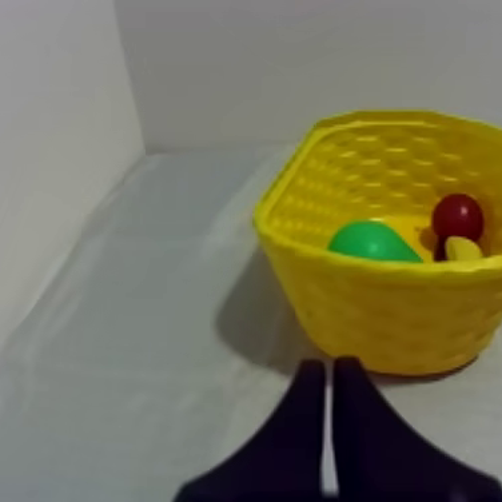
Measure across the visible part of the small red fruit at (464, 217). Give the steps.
Physical size ≈ 4.5 cm
Endpoints: (433, 217), (482, 217)
Apparent size = 482 - 433 = 49 px
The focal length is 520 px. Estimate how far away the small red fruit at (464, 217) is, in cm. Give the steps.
Distance from the camera = focal length · physical size / apparent size = 520 · 4.5 / 49 = 47.8 cm
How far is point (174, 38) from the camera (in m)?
0.63
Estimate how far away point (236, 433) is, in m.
0.33
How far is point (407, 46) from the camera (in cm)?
60.6
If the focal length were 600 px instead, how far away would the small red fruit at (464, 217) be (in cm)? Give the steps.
Distance from the camera = focal length · physical size / apparent size = 600 · 4.5 / 49 = 55.1 cm
